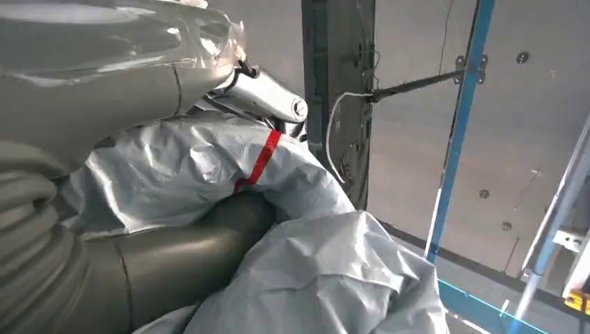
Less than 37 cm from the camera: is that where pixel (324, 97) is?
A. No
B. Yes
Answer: A. No
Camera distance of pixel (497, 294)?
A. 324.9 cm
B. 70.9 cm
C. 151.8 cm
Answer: C. 151.8 cm
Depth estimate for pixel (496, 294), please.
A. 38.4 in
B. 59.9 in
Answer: B. 59.9 in
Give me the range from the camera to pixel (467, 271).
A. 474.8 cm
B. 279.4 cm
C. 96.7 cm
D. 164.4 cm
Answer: D. 164.4 cm
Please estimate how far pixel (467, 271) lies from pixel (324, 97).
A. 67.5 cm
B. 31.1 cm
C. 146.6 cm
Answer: C. 146.6 cm
